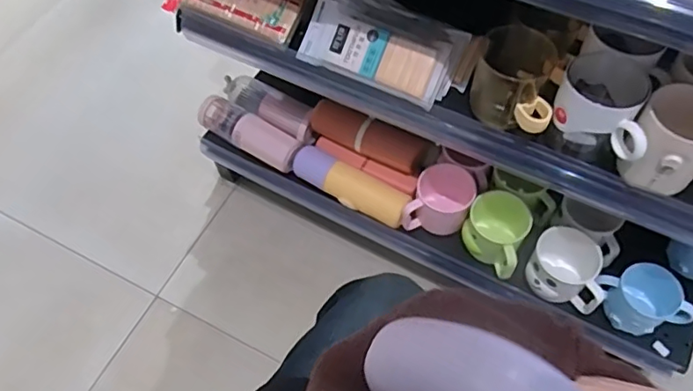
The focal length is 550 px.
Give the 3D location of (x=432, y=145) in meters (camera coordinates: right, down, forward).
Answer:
(0.148, -0.085, 0.947)

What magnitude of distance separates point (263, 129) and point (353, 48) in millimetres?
336

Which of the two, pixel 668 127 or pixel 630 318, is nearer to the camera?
pixel 668 127

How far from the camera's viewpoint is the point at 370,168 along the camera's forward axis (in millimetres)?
960

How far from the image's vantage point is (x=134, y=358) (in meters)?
1.004

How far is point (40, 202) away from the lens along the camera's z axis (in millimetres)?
1653

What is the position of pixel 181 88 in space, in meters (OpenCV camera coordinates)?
(-0.552, -0.358, 1.843)

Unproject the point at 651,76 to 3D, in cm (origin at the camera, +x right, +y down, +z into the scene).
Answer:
(34.0, -13.3, 61.3)

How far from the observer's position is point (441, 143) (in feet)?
3.019

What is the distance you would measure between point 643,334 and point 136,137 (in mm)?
1548

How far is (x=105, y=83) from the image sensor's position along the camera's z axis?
1.663 metres

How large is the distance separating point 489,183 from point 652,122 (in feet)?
1.157

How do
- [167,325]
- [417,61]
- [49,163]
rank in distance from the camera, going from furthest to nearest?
1. [49,163]
2. [167,325]
3. [417,61]

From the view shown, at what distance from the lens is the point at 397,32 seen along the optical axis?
71.5 cm

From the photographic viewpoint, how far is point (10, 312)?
3.870 ft

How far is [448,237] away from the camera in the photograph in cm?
91.2

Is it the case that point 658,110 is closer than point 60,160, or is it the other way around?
point 658,110

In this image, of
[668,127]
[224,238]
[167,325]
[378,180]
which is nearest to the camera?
[668,127]

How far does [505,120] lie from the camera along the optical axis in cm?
67.7

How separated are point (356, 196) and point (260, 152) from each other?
20.7 cm

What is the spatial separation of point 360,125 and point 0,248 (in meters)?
0.845

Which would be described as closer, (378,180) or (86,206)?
(378,180)

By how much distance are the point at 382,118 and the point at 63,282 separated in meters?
0.792
